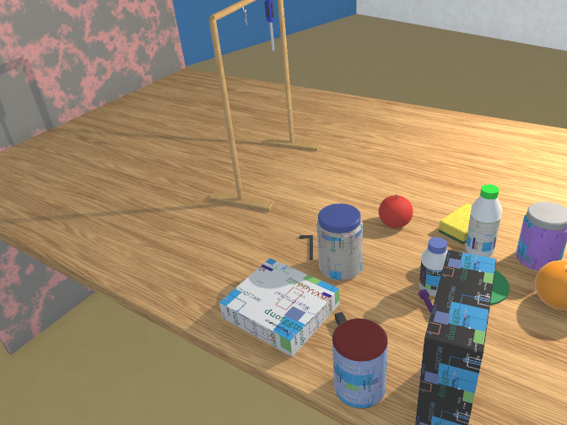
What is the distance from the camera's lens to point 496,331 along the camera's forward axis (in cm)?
79.7

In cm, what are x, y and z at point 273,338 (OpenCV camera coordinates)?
(-1.5, 20.1, 79.7)

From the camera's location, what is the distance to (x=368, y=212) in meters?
1.10

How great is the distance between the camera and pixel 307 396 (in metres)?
0.73

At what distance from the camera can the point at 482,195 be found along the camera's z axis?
891 mm

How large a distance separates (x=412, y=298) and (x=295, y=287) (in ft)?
0.67

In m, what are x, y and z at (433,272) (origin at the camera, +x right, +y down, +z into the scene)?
(0.253, 0.102, 0.845)

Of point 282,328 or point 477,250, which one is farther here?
point 477,250

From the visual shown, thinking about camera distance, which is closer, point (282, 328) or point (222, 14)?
point (282, 328)

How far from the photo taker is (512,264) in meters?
0.92

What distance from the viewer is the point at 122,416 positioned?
150.6 centimetres

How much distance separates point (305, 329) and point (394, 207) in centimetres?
34.1

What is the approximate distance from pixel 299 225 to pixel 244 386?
0.72 meters

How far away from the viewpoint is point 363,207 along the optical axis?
1116 millimetres

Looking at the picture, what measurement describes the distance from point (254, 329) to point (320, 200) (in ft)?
1.38

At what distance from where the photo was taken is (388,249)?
0.99 metres

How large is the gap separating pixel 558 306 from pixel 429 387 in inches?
13.96

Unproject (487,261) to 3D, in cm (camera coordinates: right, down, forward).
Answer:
(25.3, 6.1, 62.2)

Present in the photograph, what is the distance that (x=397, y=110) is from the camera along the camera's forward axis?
1.53 metres

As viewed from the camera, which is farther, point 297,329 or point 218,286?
point 218,286

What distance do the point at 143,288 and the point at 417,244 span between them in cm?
54.1
